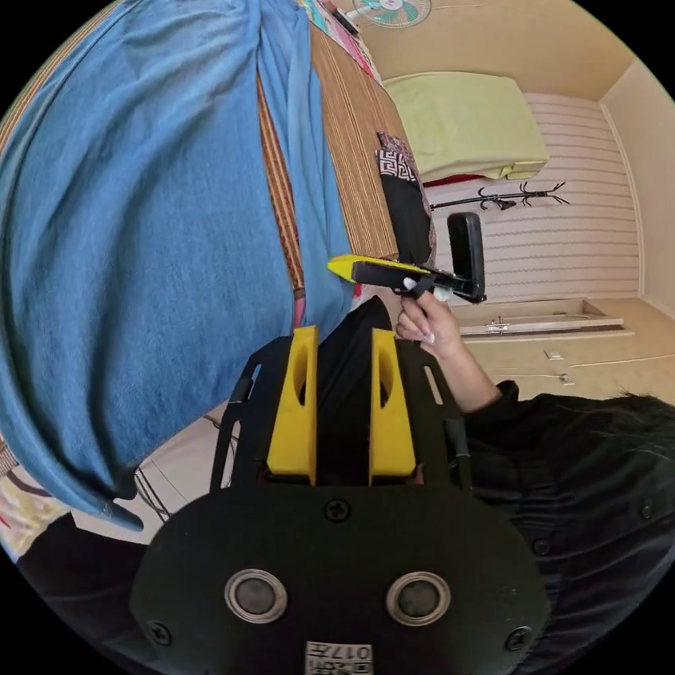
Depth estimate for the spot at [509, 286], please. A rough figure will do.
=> About 191 centimeters.
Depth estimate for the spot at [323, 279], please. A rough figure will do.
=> About 27 centimeters.
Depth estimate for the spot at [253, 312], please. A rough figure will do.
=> About 18 centimeters.
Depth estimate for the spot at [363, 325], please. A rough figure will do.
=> About 48 centimeters.
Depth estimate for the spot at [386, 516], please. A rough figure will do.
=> About 4 centimeters.
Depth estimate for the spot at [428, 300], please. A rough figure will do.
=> About 26 centimeters.
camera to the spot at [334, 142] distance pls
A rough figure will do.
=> About 33 centimeters.
